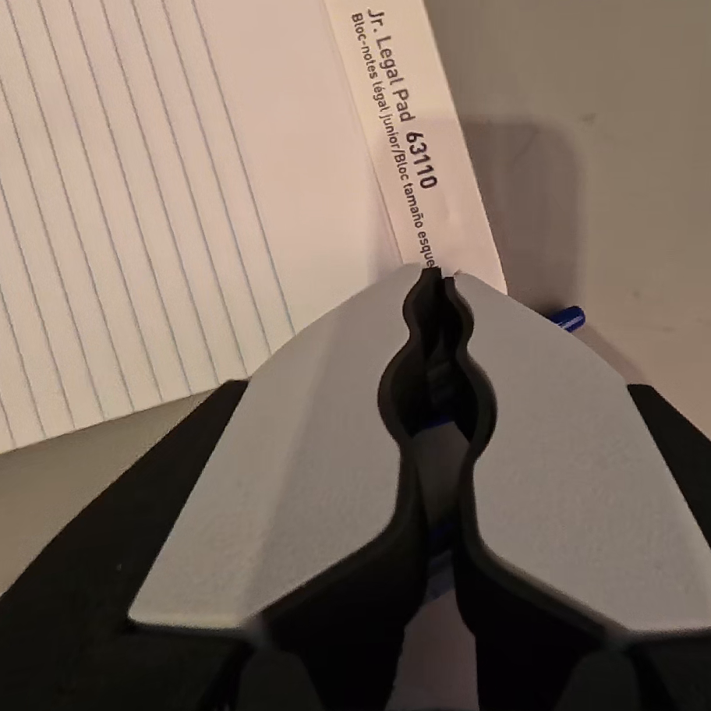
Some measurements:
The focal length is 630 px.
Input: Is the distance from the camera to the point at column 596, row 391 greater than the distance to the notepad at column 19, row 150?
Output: Nope
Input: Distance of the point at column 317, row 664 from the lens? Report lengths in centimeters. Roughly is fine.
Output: 7 cm or so.
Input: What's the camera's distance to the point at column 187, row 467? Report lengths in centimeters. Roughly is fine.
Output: It's 8 cm away.
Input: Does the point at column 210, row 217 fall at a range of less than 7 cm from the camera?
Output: Nope
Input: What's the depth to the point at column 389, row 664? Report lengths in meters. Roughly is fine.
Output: Its depth is about 0.15 m.
